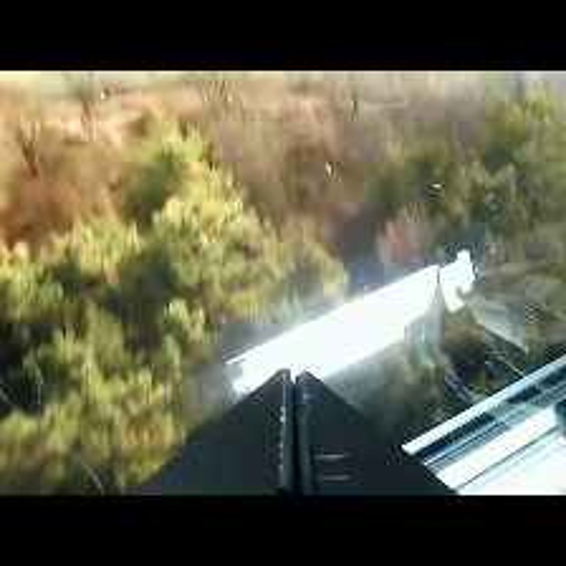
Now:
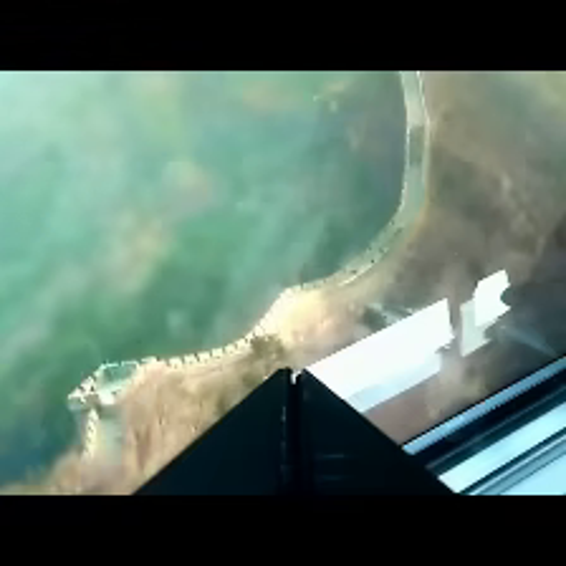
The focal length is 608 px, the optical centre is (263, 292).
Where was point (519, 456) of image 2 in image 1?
[509, 455]
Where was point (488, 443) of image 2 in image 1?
[481, 443]
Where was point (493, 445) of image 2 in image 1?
[486, 445]
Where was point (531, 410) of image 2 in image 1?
[521, 411]
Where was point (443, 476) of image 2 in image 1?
[437, 477]
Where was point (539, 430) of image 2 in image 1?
[528, 431]
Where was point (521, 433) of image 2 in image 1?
[511, 434]
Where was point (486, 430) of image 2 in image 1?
[478, 431]
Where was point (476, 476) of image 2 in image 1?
[467, 476]
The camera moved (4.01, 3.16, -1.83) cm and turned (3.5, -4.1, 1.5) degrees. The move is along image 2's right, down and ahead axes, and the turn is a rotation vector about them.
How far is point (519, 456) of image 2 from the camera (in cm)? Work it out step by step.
Match in image 1: (509, 455)
Lens distortion: small
Corrected for the turn = (509, 455) rotated by (-3.5, 4.1, -1.5) degrees = (571, 494)
Disparity in x = 571 − 519 = 52 px
Pixels from centre = 571 − 263 = 308 px
Depth = (focal length × move right − pixels from centre × move ahead) / disparity = (608 × 4.01 − 308 × (-1.83)) / 52 = (2438.08 − (-563.64)) / 52 = 3001.72 / 52 = 57.7 cm
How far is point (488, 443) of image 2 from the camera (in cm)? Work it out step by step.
Match in image 1: (481, 443)
Lens distortion: small
Corrected for the turn = (481, 443) rotated by (-3.5, 4.1, -1.5) degrees = (540, 482)
Disparity in x = 540 − 488 = 52 px
Pixels from centre = 540 − 263 = 277 px
Depth = (focal length × move right − pixels from centre × move ahead) / disparity = (608 × 4.01 − 277 × (-1.83)) / 52 = (2438.08 − (-506.91)) / 52 = 2944.99 / 52 = 56.6 cm
